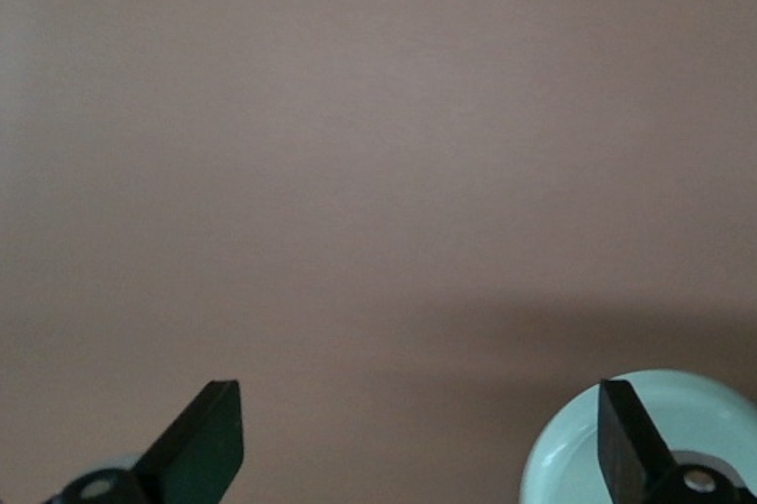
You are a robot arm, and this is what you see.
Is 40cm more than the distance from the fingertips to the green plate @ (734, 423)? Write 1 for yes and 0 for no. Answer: 1
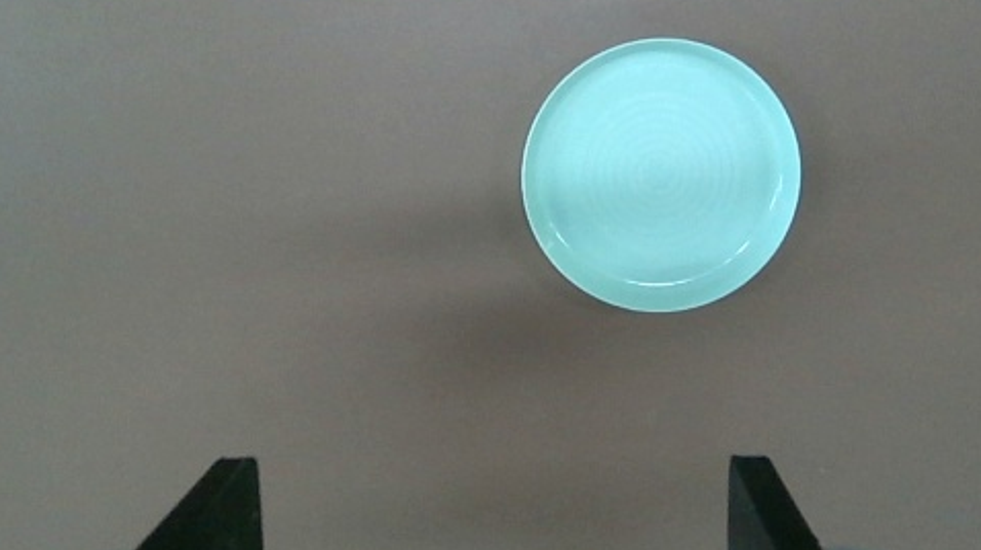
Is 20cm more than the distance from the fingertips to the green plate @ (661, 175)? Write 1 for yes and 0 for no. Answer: 0
